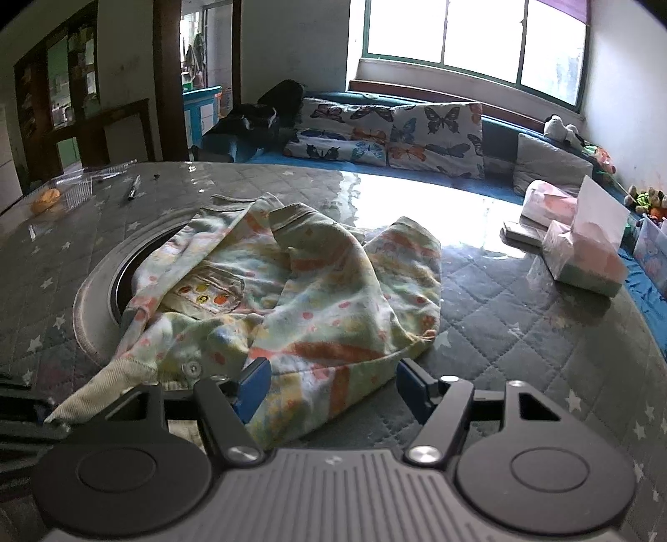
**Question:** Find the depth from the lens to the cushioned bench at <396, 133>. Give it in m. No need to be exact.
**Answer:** 1.7

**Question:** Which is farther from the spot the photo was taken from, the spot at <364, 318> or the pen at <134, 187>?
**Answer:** pen at <134, 187>

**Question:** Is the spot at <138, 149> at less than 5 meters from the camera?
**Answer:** Yes.

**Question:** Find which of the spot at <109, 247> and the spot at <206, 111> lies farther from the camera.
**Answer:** spot at <206, 111>

